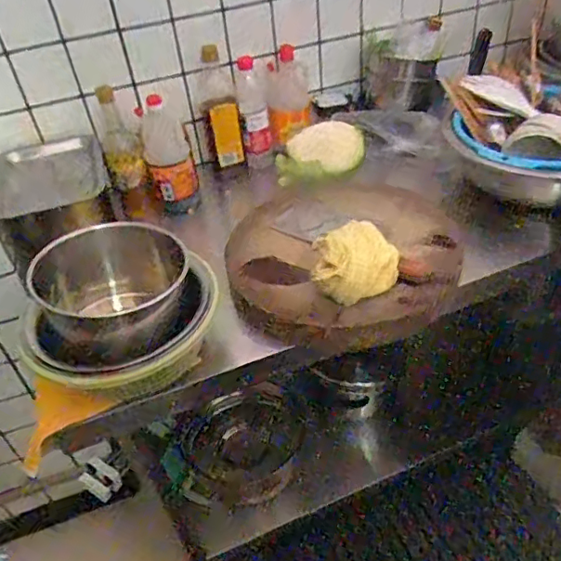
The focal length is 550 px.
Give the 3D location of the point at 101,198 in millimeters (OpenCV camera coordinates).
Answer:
(-340, -156, 1073)

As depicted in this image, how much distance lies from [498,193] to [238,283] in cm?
52.3

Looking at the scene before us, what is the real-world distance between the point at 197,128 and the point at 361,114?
0.382 m

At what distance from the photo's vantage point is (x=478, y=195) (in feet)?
3.535

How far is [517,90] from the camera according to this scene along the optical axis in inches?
44.81

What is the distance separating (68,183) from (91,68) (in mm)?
242

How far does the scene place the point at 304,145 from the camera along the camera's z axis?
1.116 meters

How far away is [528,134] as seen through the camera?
1.008m

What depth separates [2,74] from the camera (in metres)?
1.061

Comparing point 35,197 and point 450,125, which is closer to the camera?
point 450,125

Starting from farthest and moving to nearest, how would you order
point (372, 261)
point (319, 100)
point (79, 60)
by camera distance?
point (319, 100) > point (79, 60) > point (372, 261)

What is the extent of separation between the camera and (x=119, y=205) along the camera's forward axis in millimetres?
1097

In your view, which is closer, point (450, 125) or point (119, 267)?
point (119, 267)

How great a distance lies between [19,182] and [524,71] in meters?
1.128

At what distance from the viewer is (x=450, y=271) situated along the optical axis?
88.4 centimetres

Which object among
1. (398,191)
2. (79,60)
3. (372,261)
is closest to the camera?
(372,261)

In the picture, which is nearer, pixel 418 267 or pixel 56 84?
pixel 418 267

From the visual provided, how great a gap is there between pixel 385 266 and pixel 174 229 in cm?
51.7

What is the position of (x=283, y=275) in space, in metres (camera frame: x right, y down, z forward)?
(0.005, -0.008, 0.876)

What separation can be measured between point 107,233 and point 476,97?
0.790 metres

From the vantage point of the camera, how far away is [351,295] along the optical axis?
0.798 meters

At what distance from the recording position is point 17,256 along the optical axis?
3.400 ft

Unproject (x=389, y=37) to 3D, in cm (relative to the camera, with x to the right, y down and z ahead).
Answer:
(24.8, -54.9, 127.6)
